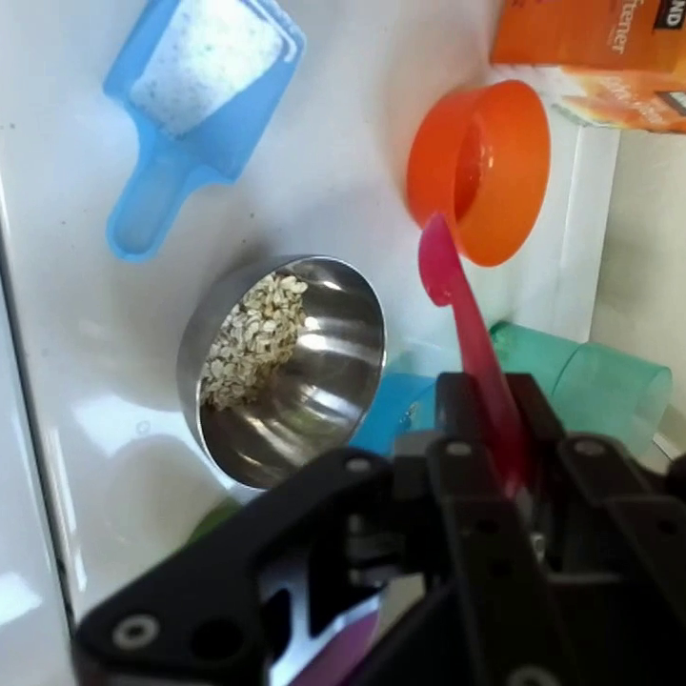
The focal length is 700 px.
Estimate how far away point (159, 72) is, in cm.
30.1
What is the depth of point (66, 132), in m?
0.29
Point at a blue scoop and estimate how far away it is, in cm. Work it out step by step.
Position in the image: (159, 191)
Opposite edges: (105, 82), (250, 155)
Apparent size = √((250 - 105)² + (155 - 82)²) = 162 px
Physical size ≈ 6.7 cm
Depth = focal length × physical size / apparent size = 700 × 6.7 / 162 = 29.0 cm
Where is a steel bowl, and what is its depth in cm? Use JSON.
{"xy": [333, 381], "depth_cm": 39.9}
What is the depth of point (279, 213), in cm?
38.6
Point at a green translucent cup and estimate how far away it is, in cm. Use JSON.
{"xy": [597, 386], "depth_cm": 52.0}
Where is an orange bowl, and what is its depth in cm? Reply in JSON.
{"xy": [510, 182], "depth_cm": 50.5}
